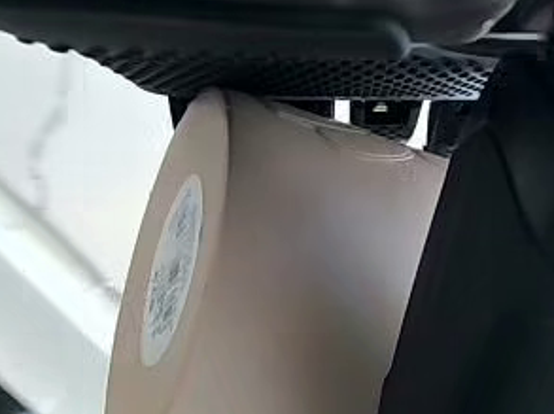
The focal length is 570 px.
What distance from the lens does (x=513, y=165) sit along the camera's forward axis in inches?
2.35

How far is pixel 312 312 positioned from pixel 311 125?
0.031 metres

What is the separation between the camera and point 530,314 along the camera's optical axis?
6.0cm

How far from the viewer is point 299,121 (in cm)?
9.5

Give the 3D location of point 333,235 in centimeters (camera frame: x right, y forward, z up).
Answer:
(0.9, 9.0, -0.5)

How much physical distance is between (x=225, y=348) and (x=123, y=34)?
0.047 metres

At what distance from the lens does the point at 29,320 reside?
289 mm

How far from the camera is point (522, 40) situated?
0.066m

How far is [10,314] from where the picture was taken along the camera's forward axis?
0.290m

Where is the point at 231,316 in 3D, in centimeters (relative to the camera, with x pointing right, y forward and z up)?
(-0.7, 8.8, -1.7)

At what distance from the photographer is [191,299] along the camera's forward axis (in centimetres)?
8.9

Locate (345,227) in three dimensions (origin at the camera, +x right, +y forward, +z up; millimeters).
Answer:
(11, 90, -3)

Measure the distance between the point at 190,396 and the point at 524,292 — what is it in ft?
0.172

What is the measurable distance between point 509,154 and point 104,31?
45 mm

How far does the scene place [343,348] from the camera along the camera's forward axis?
8.9 centimetres

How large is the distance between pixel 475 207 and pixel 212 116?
0.047 meters

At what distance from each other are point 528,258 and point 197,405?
0.178 feet

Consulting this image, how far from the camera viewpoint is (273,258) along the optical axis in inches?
3.49
